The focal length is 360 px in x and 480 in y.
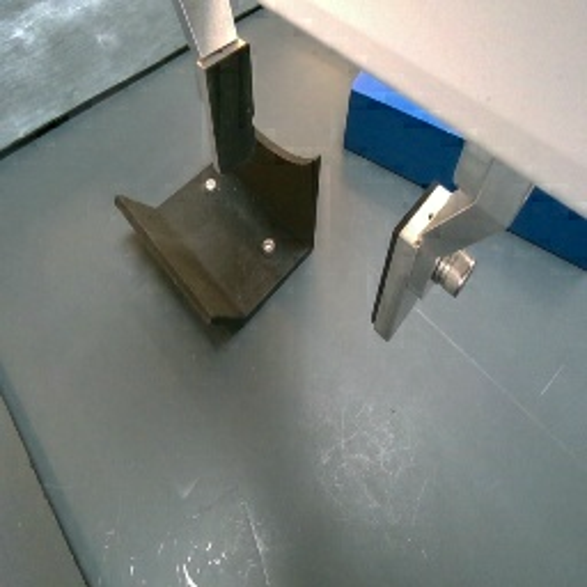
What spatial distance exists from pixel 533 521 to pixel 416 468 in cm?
7.1

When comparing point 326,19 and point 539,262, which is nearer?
point 326,19

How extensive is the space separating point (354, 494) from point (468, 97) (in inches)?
7.82

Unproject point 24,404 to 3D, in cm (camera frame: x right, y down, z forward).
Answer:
(-18.1, 5.8, 24.4)

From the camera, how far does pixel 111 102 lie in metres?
0.39

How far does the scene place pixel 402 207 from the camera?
0.33 m

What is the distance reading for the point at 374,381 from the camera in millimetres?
254

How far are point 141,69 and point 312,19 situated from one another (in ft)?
1.30

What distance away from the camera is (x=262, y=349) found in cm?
26.4

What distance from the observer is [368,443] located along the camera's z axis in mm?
235

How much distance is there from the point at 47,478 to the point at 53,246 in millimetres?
151

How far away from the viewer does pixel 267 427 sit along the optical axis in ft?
0.79

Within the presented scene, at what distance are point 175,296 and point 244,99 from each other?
168 millimetres

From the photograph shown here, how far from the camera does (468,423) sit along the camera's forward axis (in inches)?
9.51

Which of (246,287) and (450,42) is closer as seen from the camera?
(450,42)

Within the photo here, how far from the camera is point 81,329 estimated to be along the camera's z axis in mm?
270

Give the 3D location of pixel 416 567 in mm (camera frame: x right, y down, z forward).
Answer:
(75, 119, 205)

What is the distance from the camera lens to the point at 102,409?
0.799 feet

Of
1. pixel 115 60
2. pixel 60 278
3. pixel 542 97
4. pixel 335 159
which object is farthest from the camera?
pixel 115 60

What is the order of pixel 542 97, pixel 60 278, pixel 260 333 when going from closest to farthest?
pixel 542 97 → pixel 260 333 → pixel 60 278

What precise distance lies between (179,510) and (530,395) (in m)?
0.24

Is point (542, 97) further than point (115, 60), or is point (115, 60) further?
point (115, 60)

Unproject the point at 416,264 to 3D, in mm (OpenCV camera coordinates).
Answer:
(39, -6, 108)
